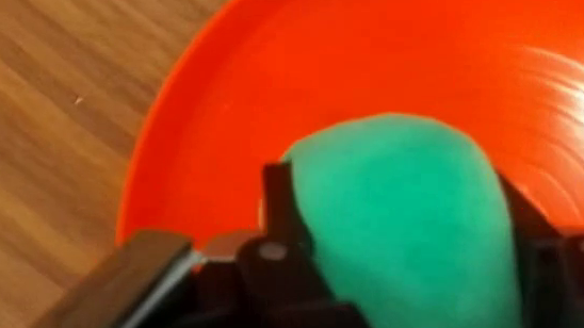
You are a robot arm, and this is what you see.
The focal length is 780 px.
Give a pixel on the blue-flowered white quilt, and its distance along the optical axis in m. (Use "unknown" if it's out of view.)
unknown

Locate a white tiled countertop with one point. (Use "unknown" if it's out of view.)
unknown

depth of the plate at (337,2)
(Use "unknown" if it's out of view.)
Maybe 0.21 metres.

